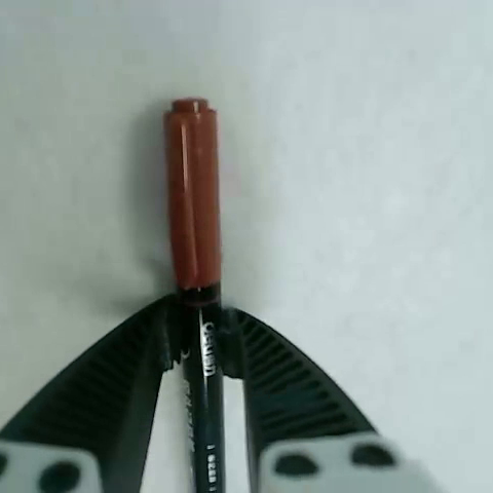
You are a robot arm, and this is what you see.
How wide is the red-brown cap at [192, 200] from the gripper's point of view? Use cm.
~1.3 centimetres

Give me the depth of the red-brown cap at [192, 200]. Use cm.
~12.3 centimetres

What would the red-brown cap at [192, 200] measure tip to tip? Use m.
~0.050 metres

